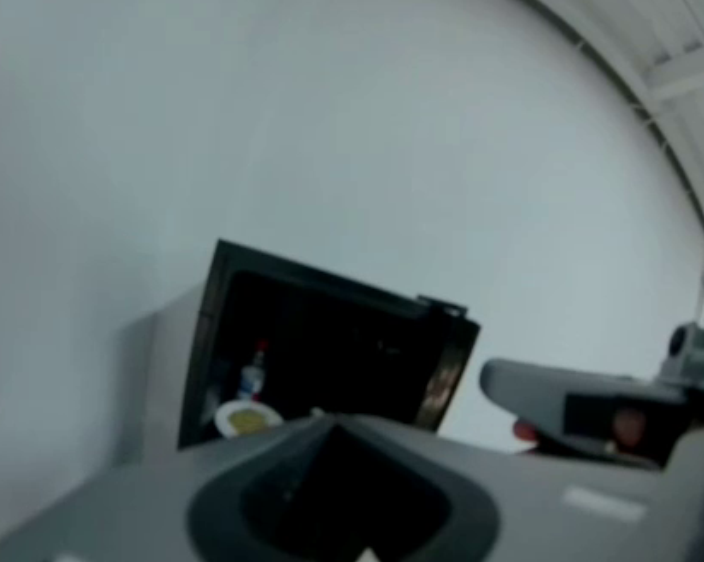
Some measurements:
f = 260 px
- Estimate the distance from the camera to point 105,352. In metres, please.
= 0.448
- If I'm looking through this camera, how far away is point 492,262 (metres)?
= 0.881
- Based on this photo, what's the distance between point 105,352 and point 489,351 (metres)?
= 1.203
- Less than 2m from the camera: is that where point 518,94 is? True or false?
= True.
- Estimate how far from the lens point 489,351 is. In metres, please.
= 0.903
